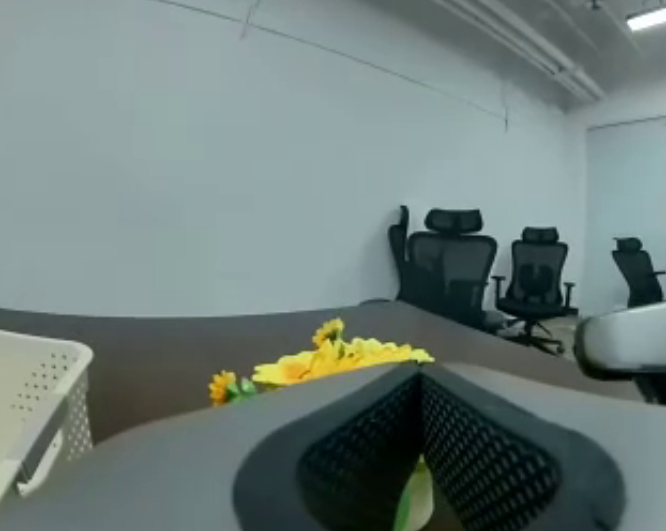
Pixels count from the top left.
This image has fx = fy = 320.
- How far are the spot at [639, 213] and the blossoms at [320, 360] from each other (metres)?
- Somewhere around 3.65 m.
- How far is the spot at [337, 198] located from the spot at [356, 37] (metres)?
- It's about 1.10 m.
- So how far away from us is the spot at [566, 170] in this picture (metres)?
- Its depth is about 2.83 m.
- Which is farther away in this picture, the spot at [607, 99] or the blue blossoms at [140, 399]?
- I can't tell, because I don't see any blue blossoms.
